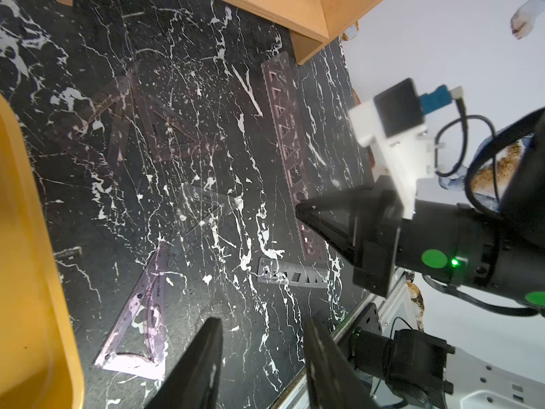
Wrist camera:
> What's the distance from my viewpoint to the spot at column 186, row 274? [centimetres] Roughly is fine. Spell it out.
Twenty-five centimetres.
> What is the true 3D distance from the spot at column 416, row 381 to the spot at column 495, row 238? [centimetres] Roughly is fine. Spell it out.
Twenty-eight centimetres.
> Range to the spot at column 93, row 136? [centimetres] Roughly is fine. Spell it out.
Twenty-one centimetres.
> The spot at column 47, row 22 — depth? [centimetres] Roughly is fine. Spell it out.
Twenty centimetres.
